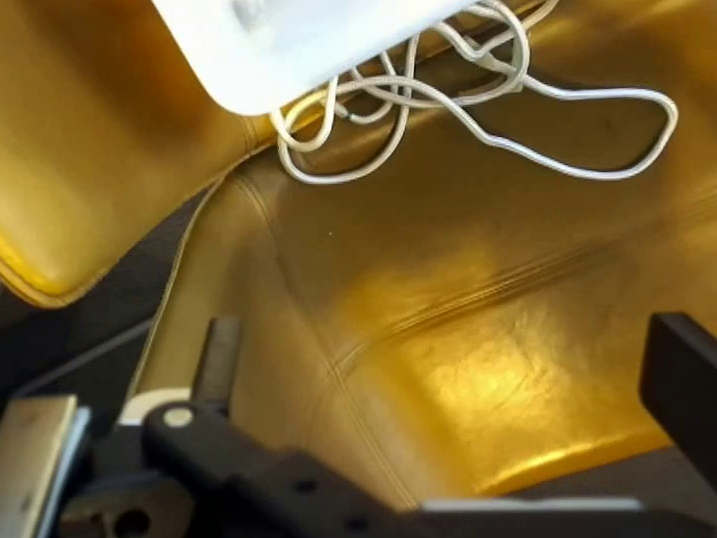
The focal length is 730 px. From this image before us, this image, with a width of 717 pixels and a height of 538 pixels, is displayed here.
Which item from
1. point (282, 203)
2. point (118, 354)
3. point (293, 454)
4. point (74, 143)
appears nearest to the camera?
point (293, 454)

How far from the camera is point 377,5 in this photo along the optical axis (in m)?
0.504

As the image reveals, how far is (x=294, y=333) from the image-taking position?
0.589 metres

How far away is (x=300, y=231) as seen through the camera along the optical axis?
1.874 feet

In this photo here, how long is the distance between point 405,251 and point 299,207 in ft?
0.329

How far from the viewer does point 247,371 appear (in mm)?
501

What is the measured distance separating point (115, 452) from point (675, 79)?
0.550 metres

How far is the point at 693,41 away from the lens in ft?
1.781

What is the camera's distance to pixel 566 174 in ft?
1.943

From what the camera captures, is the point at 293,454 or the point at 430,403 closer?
the point at 293,454

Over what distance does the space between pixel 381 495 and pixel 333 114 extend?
0.346 meters

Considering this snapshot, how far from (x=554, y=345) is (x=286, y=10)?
36.8 centimetres

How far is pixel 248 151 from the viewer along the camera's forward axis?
0.518m

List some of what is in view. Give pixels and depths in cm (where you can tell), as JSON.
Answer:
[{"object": "tan chair", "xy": [477, 246], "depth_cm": 61.3}, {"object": "white cord", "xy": [597, 174]}]

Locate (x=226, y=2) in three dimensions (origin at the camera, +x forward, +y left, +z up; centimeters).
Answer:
(50.3, 9.2, 18.5)

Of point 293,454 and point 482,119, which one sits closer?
point 293,454

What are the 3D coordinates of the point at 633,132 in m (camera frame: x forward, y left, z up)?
(0.579, -0.211, 0.105)

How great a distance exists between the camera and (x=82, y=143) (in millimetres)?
368
